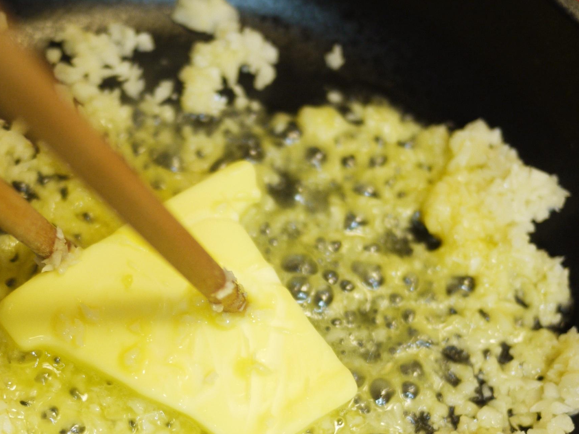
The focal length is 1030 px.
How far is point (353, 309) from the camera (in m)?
0.201
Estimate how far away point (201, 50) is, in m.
0.217
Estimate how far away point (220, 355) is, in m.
0.184
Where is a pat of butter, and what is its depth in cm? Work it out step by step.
Position in the image: (183, 329)
Endpoints: (39, 274), (355, 389)
Size in pixels = sqrt((355 - 39)^2 + (389 - 274)^2) = 336 px
Actual size: about 6.0 cm
Depth = focal length * actual size / size in pixels = 1030 * 6.0 / 336 = 18.4 cm
